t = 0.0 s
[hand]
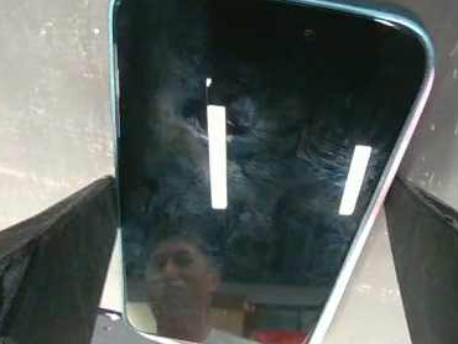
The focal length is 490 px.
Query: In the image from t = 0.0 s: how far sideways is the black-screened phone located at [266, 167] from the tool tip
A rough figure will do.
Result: Right: 4 mm
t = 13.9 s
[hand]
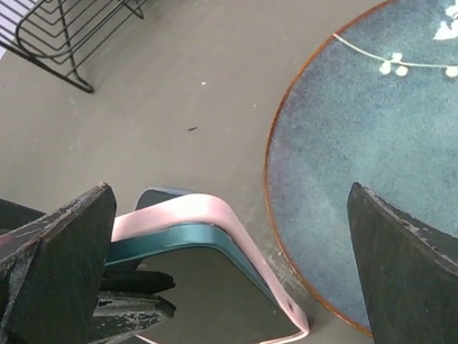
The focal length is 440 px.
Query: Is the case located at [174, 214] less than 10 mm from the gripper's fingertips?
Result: No
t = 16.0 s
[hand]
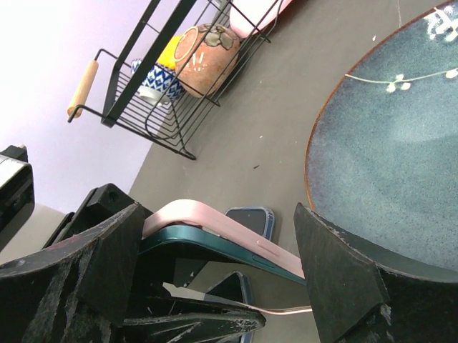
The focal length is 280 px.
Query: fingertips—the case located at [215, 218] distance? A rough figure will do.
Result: Around 10 mm
